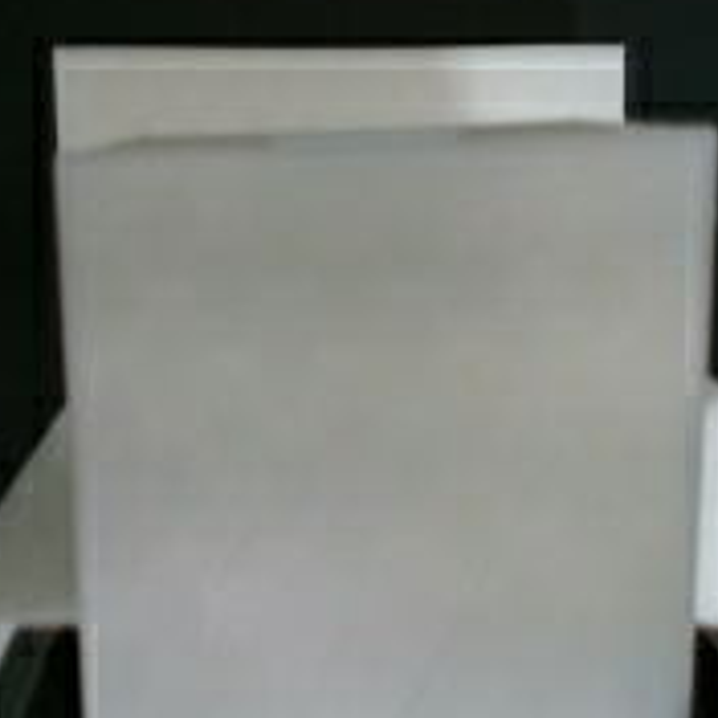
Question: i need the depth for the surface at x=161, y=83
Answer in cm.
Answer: The surface at x=161, y=83 sits about 18.0 centimeters away.

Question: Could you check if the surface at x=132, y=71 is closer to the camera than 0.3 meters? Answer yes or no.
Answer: Yes

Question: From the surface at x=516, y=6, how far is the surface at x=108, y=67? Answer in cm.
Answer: About 13.4 centimeters, straight-line.

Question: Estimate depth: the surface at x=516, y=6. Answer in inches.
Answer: 8.7 inches.

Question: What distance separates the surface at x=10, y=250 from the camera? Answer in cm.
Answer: 20.8 centimeters or so.

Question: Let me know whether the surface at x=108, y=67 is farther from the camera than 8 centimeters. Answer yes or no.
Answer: Yes

